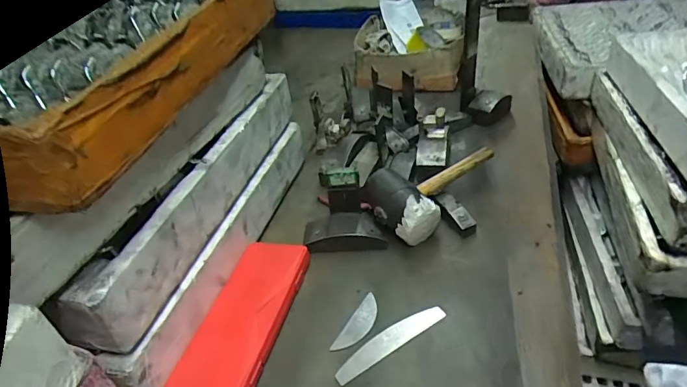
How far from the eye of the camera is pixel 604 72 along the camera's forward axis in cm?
111.8

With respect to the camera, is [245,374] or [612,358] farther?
[612,358]

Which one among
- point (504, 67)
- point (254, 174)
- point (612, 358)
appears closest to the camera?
point (254, 174)

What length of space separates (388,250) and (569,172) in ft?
3.032

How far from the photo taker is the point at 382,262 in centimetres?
68.6

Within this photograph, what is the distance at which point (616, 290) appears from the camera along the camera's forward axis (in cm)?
101.1

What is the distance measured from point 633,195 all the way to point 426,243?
45.9 cm

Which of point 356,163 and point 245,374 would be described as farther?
point 356,163

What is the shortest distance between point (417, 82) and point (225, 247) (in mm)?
688

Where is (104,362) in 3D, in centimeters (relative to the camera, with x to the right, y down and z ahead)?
(-25.1, 17.8, 48.0)

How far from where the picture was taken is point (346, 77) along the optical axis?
1.040 metres

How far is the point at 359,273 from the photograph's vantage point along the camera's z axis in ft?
2.209

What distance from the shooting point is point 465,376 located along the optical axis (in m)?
0.514

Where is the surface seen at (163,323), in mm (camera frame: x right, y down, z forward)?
(-208, 150, 526)

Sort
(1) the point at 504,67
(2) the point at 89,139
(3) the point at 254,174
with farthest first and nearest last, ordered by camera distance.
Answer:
(1) the point at 504,67
(3) the point at 254,174
(2) the point at 89,139

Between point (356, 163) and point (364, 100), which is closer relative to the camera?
point (356, 163)

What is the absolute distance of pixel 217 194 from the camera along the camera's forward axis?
610mm

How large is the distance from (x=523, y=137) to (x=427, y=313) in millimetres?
521

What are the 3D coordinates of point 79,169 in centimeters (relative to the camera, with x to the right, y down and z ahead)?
(-21.3, -2.0, 36.7)

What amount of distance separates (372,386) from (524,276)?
0.267 m

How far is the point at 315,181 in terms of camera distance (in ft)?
2.914

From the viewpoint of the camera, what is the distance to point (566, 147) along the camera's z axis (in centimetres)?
123.5

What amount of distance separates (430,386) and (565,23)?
142.7 centimetres
